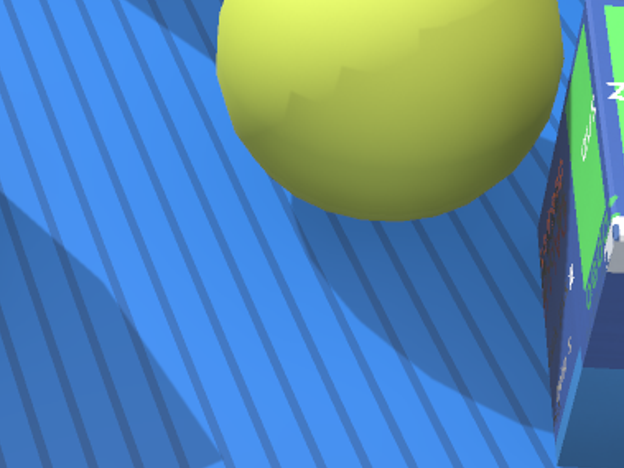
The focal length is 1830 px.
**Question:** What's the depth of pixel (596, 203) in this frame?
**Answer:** roughly 34.5 centimetres

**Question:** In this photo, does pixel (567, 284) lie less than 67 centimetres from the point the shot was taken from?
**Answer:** yes

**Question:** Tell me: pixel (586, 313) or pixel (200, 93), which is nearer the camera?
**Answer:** pixel (586, 313)

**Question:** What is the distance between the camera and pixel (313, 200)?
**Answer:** roughly 39.9 centimetres

